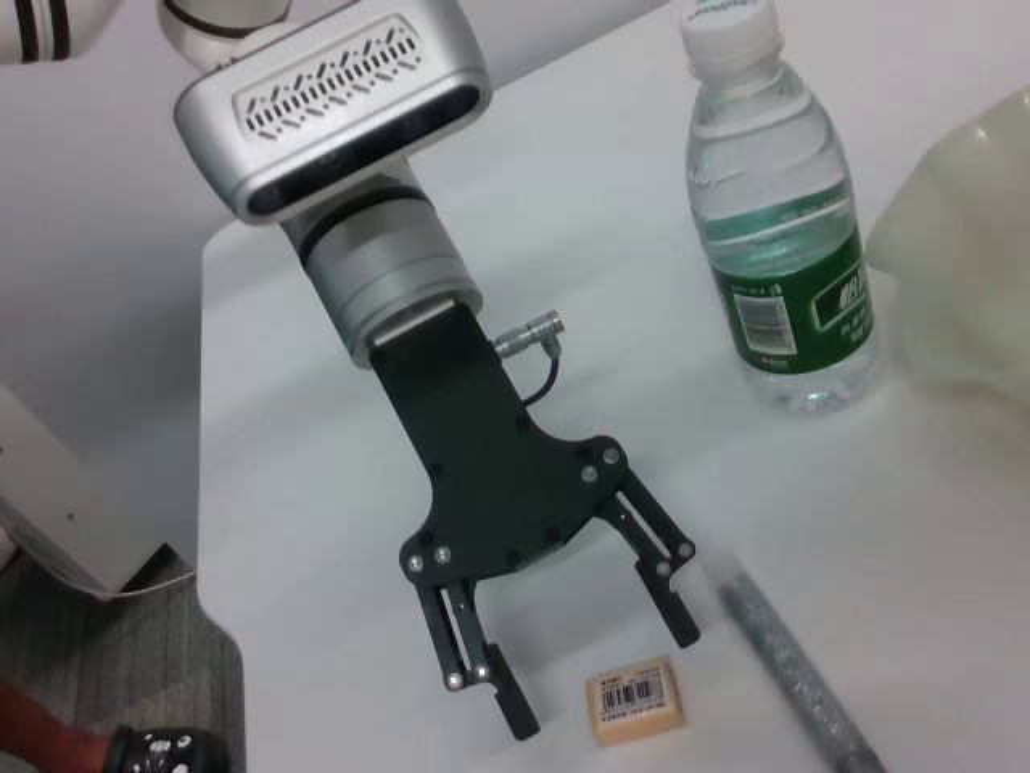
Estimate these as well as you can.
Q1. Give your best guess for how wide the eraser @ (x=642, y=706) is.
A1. 33 millimetres

